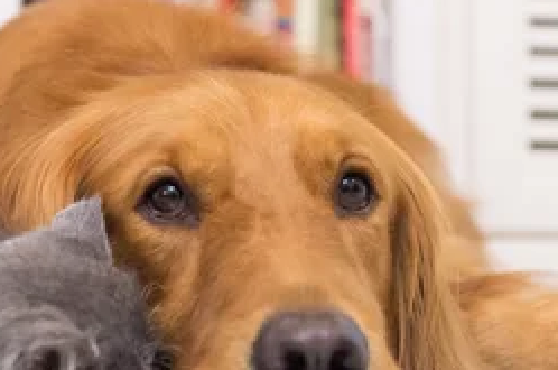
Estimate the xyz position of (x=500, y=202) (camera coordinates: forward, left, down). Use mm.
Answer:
(3244, -474, 38)

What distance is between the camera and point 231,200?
1.55 metres

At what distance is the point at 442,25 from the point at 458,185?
34 centimetres

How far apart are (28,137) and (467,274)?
653 millimetres

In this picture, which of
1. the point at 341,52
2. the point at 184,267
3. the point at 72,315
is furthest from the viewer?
the point at 341,52

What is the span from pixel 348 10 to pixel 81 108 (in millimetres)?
1384

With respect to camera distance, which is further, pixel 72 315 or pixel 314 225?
pixel 314 225

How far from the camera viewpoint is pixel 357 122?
1.74 meters

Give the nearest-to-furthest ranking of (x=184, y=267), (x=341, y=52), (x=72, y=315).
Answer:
(x=72, y=315) → (x=184, y=267) → (x=341, y=52)

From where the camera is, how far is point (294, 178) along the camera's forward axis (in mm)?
1588

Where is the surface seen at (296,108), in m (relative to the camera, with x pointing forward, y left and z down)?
(1.68, -0.02, -0.09)

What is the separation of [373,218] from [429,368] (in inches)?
8.1

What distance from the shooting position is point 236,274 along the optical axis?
4.75 ft

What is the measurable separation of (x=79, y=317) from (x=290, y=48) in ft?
3.14

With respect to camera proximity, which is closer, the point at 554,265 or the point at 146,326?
the point at 146,326

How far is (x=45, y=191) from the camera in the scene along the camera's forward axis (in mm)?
1695

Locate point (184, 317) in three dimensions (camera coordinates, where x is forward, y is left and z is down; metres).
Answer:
(1.49, 0.09, 0.13)

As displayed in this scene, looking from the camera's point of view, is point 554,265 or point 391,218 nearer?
point 391,218

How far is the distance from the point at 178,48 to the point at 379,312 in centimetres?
62

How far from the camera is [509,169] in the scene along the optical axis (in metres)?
3.26

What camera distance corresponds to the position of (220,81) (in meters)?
1.74

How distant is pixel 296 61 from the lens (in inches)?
84.4

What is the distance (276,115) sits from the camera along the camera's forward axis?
5.42 ft
